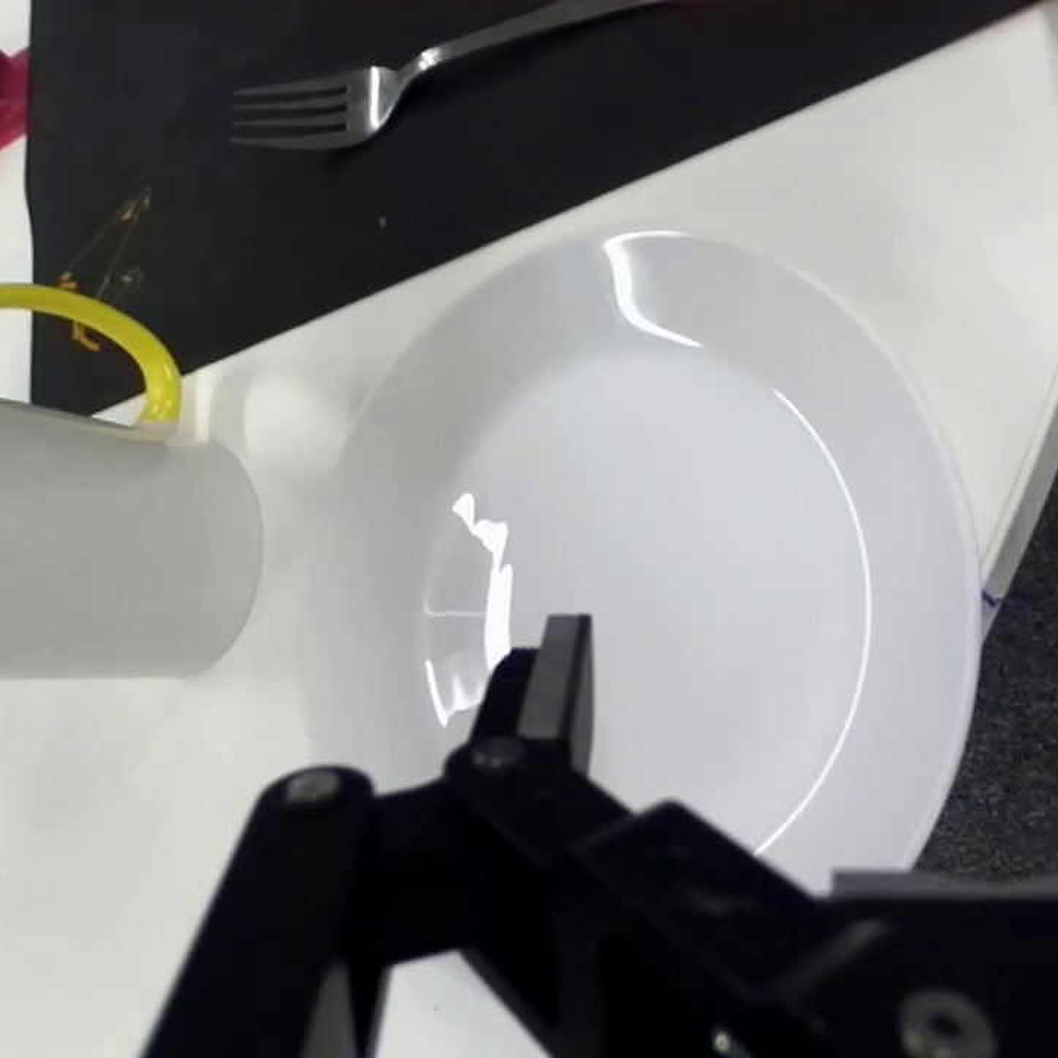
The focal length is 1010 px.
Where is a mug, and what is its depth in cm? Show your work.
Pixel: (71, 537)
Edges: (19, 284), (26, 677)
Size in pixels = √((26 - 19)² + (677 - 284)²) = 393 px
Physical size ≈ 11.6 cm
Distance = focal length · physical size / size in pixels = 1010 · 11.6 / 393 = 29.8 cm
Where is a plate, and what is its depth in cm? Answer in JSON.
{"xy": [681, 485], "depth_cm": 25.2}
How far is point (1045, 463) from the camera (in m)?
0.210
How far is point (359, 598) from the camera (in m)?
0.288
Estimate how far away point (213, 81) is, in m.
0.366
